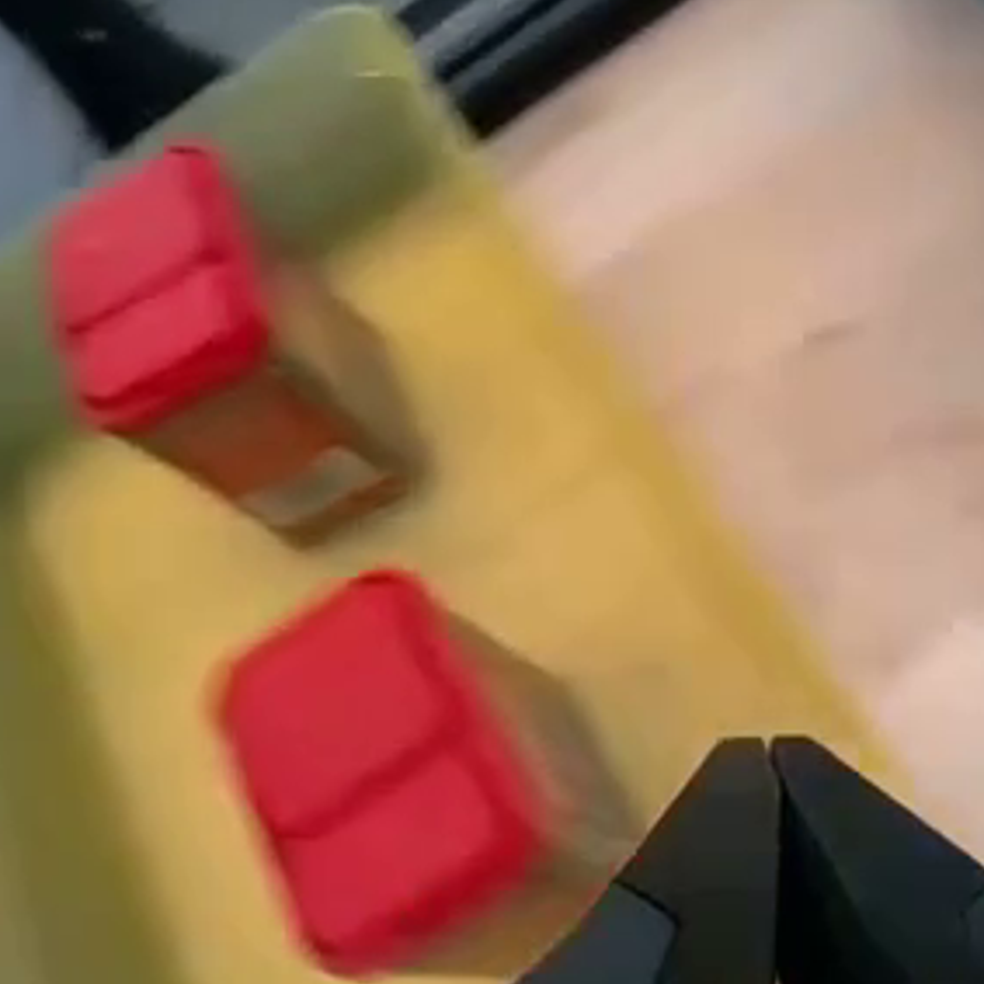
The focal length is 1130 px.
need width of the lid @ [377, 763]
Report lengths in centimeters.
~4.4 cm
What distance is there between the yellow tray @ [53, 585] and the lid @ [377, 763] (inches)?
~7.3 in
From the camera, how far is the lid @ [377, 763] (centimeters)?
~19.1 cm
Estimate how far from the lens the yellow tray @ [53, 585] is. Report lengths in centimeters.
~32.5 cm
